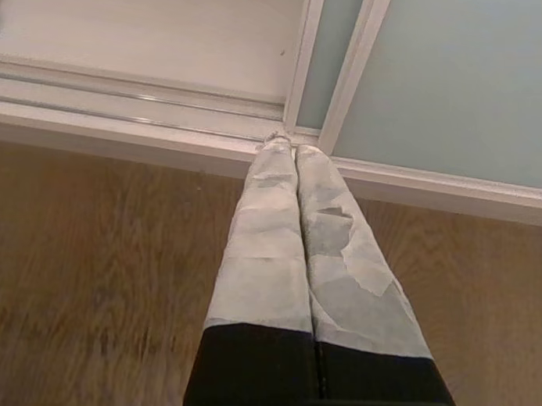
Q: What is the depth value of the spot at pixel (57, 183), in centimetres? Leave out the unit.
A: 77.8
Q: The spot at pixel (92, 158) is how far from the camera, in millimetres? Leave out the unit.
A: 801
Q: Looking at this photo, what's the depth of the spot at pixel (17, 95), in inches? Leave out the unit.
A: 29.4
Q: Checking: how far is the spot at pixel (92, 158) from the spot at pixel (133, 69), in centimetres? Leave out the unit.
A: 15.9
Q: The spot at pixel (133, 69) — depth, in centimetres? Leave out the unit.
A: 77.6
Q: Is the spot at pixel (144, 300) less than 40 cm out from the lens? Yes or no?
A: no
